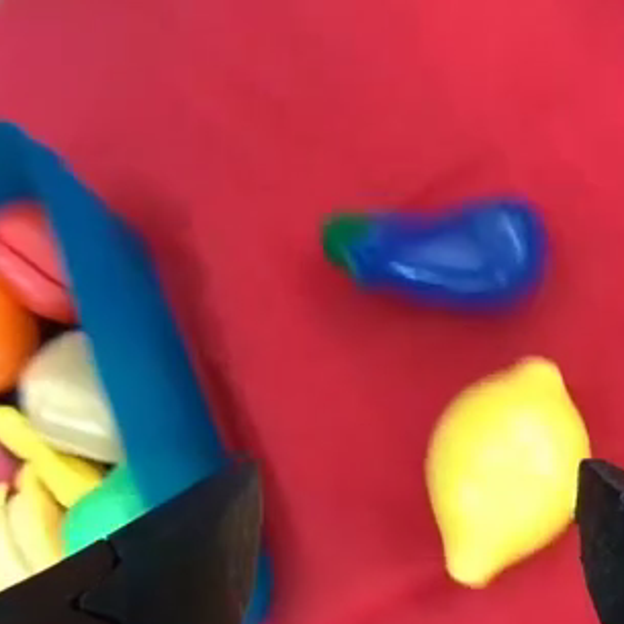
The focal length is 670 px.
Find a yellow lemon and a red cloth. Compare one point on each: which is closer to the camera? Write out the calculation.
Yellow lemon: at (508, 447), depth ≈ 16.4 cm
Red cloth: at (244, 115), depth ≈ 25.9 cm
Compare the depths: 16.4 < 25.9
Answer: yellow lemon
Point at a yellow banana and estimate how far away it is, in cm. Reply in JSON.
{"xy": [66, 473], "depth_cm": 23.0}
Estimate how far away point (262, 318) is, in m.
0.238
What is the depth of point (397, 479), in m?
0.207
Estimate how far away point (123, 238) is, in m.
0.241
